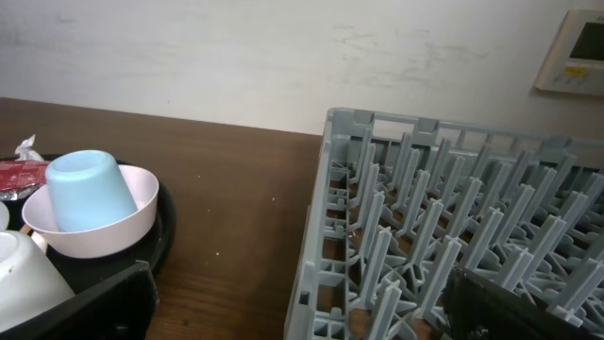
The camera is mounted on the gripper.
If I push the white bowl at pixel (97,242) from its right side, will it move toward the centre or away from the centre of the photo?
=> away from the centre
Which side of the image, left or right, is farther from the white bowl at pixel (97,242)?
=> right
Which side of the frame, left or right, holds the light blue cup at pixel (91,196)?
=> left
